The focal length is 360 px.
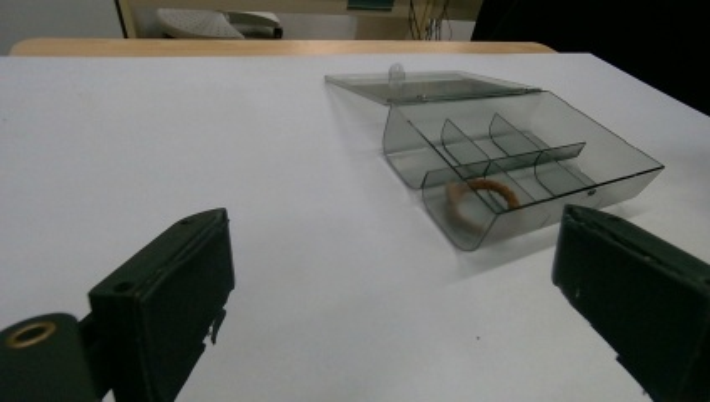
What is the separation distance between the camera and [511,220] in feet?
0.69

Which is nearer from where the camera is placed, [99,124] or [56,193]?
[56,193]

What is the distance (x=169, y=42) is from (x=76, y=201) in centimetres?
29.3

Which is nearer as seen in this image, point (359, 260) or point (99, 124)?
point (359, 260)

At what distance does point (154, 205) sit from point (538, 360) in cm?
23.3

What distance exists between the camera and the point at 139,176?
0.765ft

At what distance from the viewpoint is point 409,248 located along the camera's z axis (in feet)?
0.75

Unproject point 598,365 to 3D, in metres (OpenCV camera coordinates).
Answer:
(0.130, 0.088, 0.191)

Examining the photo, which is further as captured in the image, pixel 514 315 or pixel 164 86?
pixel 164 86

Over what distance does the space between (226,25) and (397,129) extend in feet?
5.73

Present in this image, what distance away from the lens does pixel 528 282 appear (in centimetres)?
22.5

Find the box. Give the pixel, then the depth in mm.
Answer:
(509, 168), 291 mm

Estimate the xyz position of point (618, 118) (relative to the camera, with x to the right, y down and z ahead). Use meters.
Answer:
(0.328, -0.102, 0.445)

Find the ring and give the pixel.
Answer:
(484,198)

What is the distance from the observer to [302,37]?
216.2 cm

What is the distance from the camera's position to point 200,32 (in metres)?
1.61

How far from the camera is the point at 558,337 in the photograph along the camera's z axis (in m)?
0.20

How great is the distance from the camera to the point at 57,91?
285 millimetres

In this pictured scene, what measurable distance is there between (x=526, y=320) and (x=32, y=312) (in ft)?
0.81
